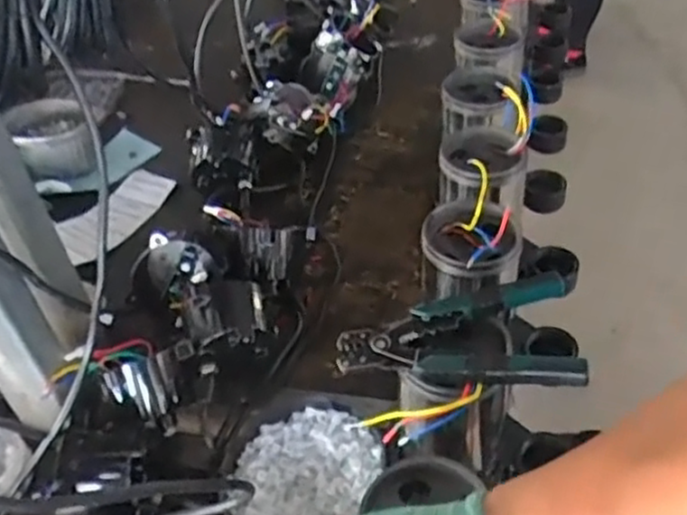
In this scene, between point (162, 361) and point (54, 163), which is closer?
point (162, 361)

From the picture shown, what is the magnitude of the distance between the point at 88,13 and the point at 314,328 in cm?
38.5

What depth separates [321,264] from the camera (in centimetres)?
87.0

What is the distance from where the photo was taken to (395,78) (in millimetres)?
1163

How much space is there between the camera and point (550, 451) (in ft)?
2.153

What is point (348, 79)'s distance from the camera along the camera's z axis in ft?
3.626

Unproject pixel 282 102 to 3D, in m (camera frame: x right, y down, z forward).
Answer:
(-0.087, -0.222, 1.032)

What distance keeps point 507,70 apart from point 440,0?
567 mm

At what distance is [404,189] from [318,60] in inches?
10.42

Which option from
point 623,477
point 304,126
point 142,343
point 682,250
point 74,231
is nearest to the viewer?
point 623,477

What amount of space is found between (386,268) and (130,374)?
32.2 centimetres

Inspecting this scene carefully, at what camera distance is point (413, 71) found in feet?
3.892

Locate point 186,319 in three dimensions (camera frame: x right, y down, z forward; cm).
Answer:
(-15.7, 6.2, 74.6)

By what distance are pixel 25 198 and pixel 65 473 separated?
23.0cm

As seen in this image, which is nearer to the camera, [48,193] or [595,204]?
[48,193]

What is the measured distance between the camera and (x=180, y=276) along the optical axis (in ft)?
2.772

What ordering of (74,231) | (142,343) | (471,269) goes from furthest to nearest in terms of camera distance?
1. (74,231)
2. (142,343)
3. (471,269)

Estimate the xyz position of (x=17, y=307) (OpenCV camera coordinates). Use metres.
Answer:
(-0.258, 0.039, 0.601)

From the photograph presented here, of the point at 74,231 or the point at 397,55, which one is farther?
the point at 397,55

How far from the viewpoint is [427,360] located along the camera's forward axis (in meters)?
0.529

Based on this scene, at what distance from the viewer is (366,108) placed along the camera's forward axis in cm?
110.0

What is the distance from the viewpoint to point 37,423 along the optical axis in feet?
2.298

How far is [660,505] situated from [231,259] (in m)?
0.616
